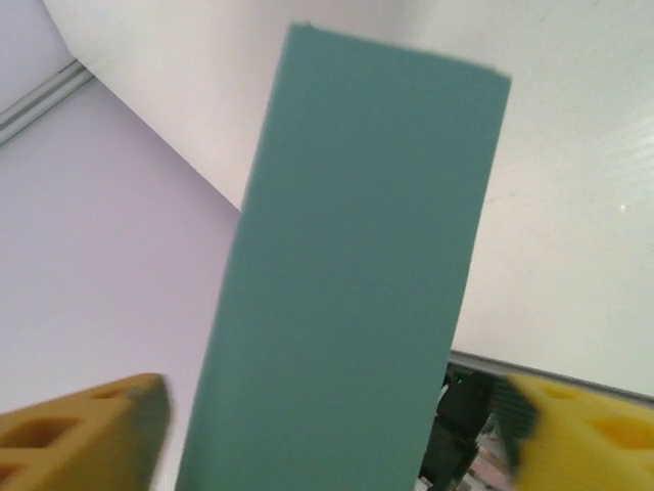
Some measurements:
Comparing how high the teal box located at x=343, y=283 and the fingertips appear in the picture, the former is higher.
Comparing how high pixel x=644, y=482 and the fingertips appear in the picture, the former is lower.
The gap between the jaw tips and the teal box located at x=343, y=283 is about 1.4 inches.
